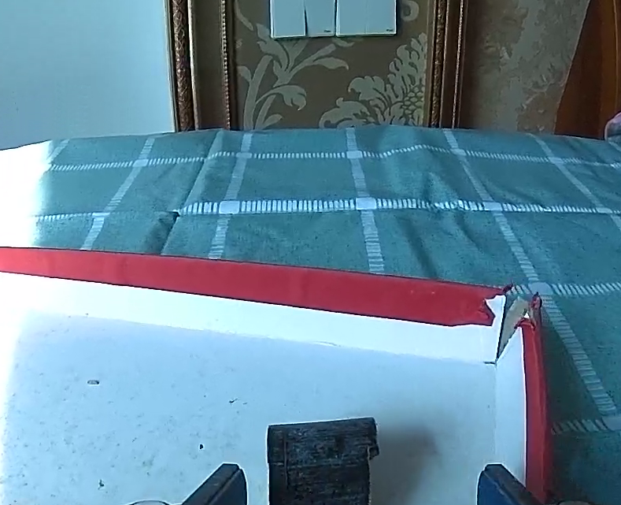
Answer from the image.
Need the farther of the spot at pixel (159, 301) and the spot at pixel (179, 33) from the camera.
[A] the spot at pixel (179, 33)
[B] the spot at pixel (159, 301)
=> [A] the spot at pixel (179, 33)
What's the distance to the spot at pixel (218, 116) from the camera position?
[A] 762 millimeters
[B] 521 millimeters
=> [A] 762 millimeters
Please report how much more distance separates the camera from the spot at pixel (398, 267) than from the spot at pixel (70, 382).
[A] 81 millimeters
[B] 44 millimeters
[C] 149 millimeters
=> [A] 81 millimeters
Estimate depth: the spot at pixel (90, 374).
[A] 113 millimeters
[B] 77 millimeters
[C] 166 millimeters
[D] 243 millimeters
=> [D] 243 millimeters
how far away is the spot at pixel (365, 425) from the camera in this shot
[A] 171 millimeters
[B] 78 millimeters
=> [A] 171 millimeters
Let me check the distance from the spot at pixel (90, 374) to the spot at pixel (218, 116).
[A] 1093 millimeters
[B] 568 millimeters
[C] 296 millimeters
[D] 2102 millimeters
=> [B] 568 millimeters
